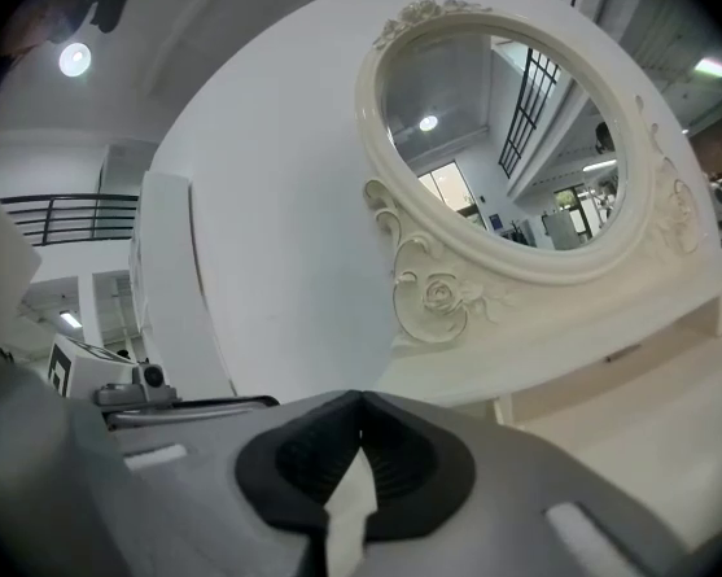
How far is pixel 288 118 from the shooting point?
1.516ft

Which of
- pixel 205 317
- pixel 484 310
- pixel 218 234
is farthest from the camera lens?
pixel 205 317

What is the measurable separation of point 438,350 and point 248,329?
2.006 ft

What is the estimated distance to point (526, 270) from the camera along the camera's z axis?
22.9 cm

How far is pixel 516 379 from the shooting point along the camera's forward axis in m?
0.157

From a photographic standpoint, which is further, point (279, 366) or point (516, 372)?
point (279, 366)

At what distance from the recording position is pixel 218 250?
2.190 feet

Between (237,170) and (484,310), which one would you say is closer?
(484,310)

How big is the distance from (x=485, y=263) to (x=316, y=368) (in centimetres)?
45.7

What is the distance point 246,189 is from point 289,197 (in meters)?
0.223

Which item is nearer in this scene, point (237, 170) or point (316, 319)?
point (316, 319)

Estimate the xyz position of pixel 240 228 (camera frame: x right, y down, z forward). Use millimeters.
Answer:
(-405, -203, 587)

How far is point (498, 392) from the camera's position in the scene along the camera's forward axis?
160 mm

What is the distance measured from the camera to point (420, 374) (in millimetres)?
264

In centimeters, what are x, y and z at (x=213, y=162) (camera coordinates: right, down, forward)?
(-66.3, -57.1, 67.3)

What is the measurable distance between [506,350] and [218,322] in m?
0.958

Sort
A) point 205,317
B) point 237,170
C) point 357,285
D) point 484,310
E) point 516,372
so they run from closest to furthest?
point 516,372, point 484,310, point 357,285, point 237,170, point 205,317

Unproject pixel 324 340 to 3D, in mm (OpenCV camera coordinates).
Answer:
(-90, 128, 468)

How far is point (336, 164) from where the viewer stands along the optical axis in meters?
0.408

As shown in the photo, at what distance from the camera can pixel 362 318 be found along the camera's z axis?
417 mm

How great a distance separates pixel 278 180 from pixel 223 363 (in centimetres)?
79.1

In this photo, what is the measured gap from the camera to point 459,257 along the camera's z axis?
28.6 cm

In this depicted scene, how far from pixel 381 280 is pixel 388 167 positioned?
20.9cm
